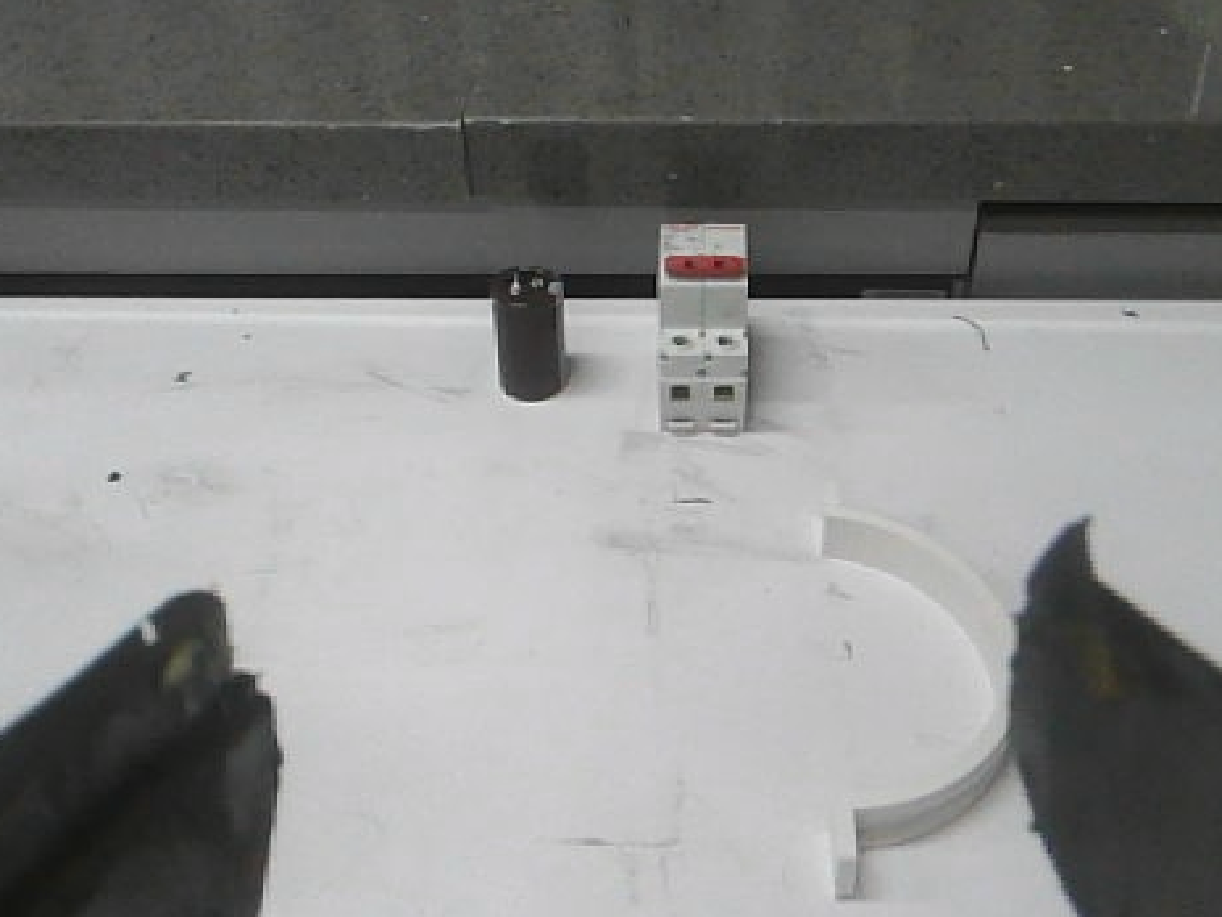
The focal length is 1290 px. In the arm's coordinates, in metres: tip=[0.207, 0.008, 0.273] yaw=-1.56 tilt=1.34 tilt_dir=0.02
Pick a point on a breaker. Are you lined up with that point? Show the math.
Breaker: pixel (699, 325)
Where the gripper would land if lowered vertically: below the image
Offset right in the image ≈ 0.022 m
Offset up in the image ≈ 0.348 m
Image right, in the arm's axes = (cos(yaw), sin(yaw)) = (cos(-1.56), sin(-1.56)) = (0.011, -1.000)
Image up, in the arm's axes = (-sin(yaw), cos(yaw)) = (1.000, 0.011)
Move = offset right × image right + offset up × image up = 0.022 × (0.011, -1.000) + 0.348 × (1.000, 0.011) = (0.348, -0.018) m
Target = tip + move = (0.207, 0.008) + (0.348, -0.018) = (0.555, -0.010) m
Length of the move = √(0.348² + (-0.018)²) = 0.348 m
Lined up (within 0.02 m)? 0.348 ≥ 0.02, so no
